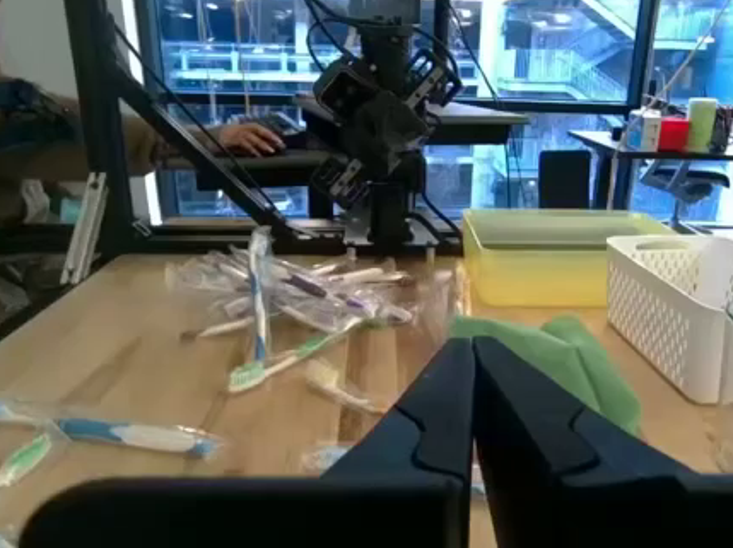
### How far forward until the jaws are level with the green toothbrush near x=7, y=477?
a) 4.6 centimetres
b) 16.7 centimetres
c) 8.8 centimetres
b) 16.7 centimetres

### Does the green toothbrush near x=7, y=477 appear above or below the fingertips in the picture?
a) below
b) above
a) below

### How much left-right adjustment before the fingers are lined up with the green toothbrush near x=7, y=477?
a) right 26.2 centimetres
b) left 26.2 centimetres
b) left 26.2 centimetres

